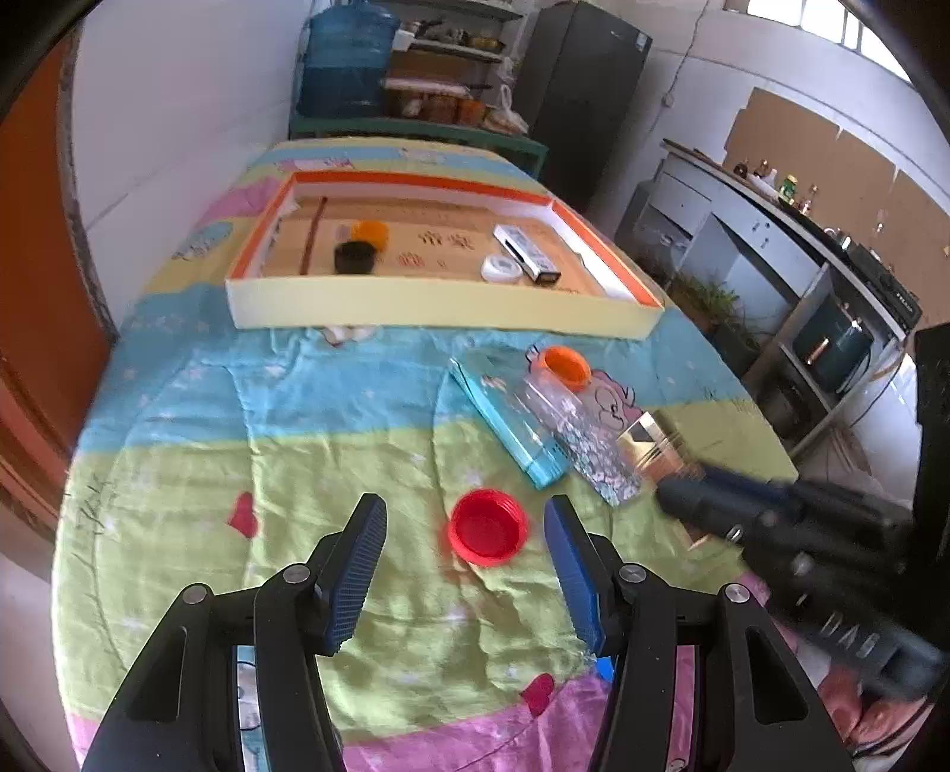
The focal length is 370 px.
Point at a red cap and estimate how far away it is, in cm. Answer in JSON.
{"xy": [488, 526], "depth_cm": 14.3}
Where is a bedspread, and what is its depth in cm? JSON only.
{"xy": [285, 428], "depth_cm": 15.1}
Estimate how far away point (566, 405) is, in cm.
17.7
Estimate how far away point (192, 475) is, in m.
0.122
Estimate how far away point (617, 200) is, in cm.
200.5
